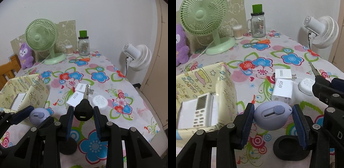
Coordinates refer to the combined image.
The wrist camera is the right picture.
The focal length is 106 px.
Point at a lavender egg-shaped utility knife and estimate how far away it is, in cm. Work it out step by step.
Position in the image: (272, 115)
Opposite edges: (258, 106), (286, 123)
Apparent size = sqrt((286 - 258)^2 + (123 - 106)^2) = 33 px
Actual size: about 3.7 cm
Depth = focal length * actual size / apparent size = 106 * 3.7 / 33 = 11.9 cm
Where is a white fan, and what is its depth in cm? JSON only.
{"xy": [322, 31], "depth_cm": 68.5}
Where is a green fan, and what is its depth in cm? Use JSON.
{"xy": [206, 15], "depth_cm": 28.3}
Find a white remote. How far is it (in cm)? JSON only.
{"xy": [201, 111], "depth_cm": 19.6}
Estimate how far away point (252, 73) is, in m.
0.33
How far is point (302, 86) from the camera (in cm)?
26.5
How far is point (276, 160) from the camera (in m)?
0.15
